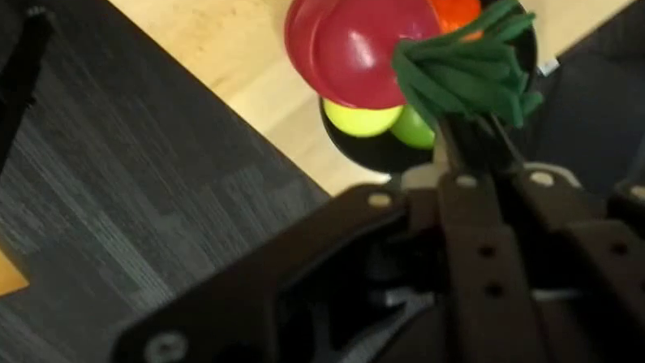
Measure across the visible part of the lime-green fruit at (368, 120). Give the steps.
Actual span: about 4.8 cm
Edges: (328, 117), (393, 122)
Apparent span = sqrt((393 - 328)^2 + (122 - 117)^2) = 65 px
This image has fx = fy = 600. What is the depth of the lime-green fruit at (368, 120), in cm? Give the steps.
Distance = focal length * actual span / apparent span = 600 * 4.8 / 65 = 44.3 cm
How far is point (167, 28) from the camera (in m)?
0.423
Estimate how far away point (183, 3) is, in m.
0.418
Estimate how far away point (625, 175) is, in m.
1.119
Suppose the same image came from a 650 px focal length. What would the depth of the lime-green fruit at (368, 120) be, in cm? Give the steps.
Distance = focal length * actual span / apparent span = 650 * 4.8 / 65 = 48.0 cm
